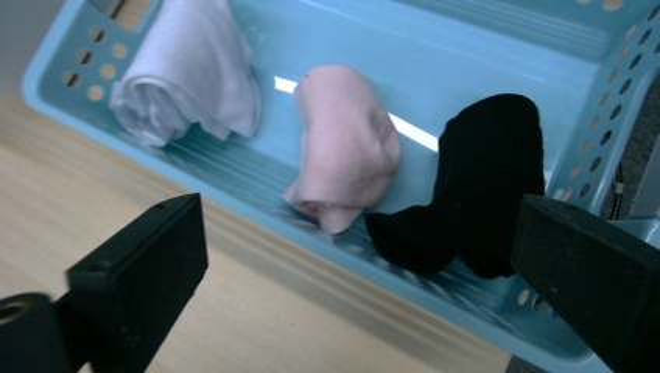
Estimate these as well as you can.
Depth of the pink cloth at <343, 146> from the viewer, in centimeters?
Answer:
Estimated at 17.8 cm.
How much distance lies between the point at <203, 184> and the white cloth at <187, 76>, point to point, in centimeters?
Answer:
Roughly 6.9 cm.
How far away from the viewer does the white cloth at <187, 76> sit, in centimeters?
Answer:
It's about 18.1 cm away.
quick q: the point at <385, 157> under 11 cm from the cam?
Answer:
no
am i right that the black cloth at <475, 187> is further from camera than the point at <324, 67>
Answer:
no
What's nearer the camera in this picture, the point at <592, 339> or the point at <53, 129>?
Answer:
Should be the point at <592, 339>.
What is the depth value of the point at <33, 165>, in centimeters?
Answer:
Approximately 27.0 cm.
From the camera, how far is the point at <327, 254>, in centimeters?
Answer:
About 13.9 cm from the camera.
